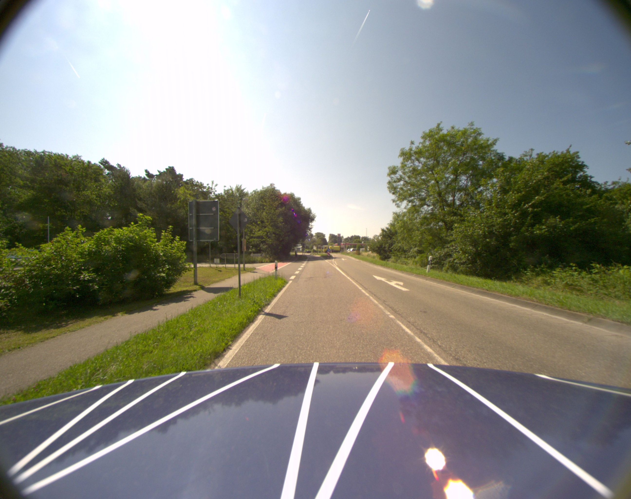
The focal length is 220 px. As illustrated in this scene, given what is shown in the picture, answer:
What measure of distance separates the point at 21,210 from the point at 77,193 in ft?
15.9

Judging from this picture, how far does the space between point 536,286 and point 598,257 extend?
6.80 metres

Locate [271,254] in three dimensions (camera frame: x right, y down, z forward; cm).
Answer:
(-712, 39, 3497)

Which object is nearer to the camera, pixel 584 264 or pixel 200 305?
pixel 200 305

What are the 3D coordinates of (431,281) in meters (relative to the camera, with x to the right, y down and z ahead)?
(5.17, 1.34, 9.99)

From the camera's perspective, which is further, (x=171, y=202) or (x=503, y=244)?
(x=171, y=202)

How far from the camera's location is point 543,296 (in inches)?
272

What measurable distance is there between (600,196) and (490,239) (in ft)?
38.0

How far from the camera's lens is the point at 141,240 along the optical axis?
868 cm

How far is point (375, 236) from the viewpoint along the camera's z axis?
31.2 meters

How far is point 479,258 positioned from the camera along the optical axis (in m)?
11.2

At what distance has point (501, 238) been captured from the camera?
1087cm

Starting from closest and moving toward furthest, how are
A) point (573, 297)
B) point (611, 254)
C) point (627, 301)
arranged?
point (627, 301)
point (573, 297)
point (611, 254)

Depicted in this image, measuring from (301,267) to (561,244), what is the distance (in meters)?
18.3

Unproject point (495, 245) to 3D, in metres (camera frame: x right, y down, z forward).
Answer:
(8.30, -0.28, 10.32)

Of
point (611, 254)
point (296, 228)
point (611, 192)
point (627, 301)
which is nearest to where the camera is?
point (627, 301)

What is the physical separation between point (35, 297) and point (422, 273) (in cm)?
1480

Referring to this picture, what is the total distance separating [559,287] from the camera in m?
7.87

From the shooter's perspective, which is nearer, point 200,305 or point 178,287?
point 200,305

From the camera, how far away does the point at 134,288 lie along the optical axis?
812 centimetres

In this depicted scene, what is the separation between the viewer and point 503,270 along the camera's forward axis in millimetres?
10926

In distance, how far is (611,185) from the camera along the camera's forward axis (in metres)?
14.9

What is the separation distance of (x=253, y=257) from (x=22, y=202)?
2553 centimetres
